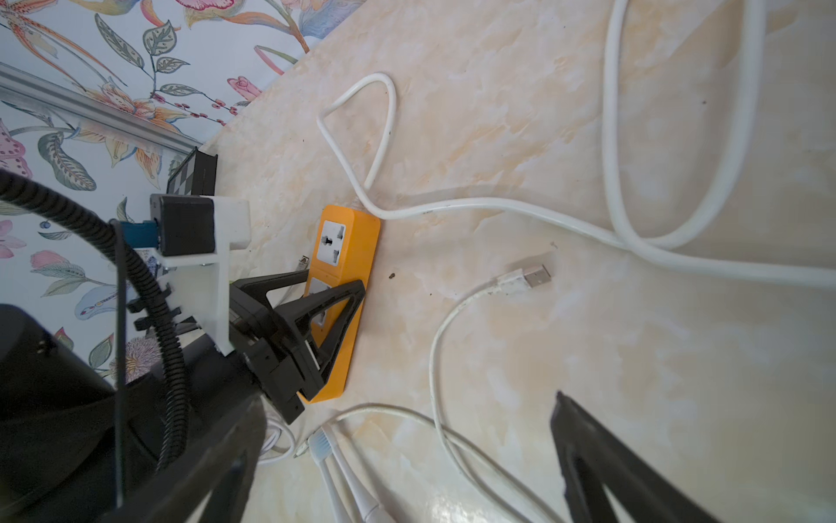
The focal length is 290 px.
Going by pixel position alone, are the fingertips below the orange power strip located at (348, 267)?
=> Yes.
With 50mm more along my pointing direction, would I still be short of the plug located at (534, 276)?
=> Yes.
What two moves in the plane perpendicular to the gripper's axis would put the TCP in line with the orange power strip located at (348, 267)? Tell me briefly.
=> Move 51mm left and 30mm down.
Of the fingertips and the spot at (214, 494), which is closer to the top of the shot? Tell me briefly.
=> The fingertips are nearer the top of the shot than the spot at (214, 494).
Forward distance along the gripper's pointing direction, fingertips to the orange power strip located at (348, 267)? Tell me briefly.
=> 144mm ahead.
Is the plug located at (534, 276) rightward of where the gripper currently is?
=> Yes.
